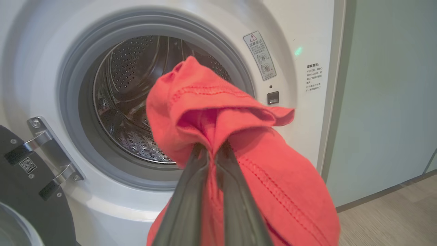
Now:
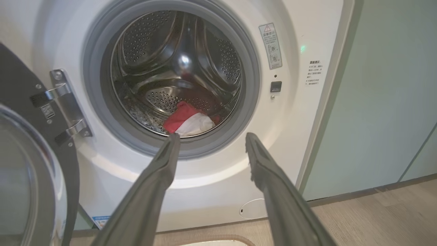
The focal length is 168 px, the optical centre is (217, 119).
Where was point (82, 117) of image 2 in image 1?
[69, 162]
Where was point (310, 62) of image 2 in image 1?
[308, 66]
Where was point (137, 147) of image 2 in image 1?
[133, 183]
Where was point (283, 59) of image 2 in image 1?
[276, 68]
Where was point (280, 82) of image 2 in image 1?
[277, 93]
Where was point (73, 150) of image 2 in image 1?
[63, 200]
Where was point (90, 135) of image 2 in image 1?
[81, 178]
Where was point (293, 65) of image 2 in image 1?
[288, 72]
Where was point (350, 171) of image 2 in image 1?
[370, 173]
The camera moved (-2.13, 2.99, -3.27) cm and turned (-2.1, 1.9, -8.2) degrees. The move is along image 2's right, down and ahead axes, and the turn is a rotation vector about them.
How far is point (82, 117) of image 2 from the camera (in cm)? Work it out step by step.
In image 1: (69, 162)
Lens distortion: too large to triangulate
Depth by eye ≈ 31.9 cm
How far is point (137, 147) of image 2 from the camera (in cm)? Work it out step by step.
In image 1: (133, 183)
Lens distortion: small
Corrected for the turn = (133, 183) rotated by (2.1, -1.9, 8.2) degrees = (119, 164)
Parallax in x = 119 − 137 = -18 px
Pixels from centre = 119 − 217 = -98 px
Depth = (focal length × move right − pixels from centre × move ahead) / parallax = (168 × (-2.13) − (-98) × (-3.27)) / (-18) = (-357.84 − 320.46) / (-18) = -678.3 / (-18) = 37.7 cm
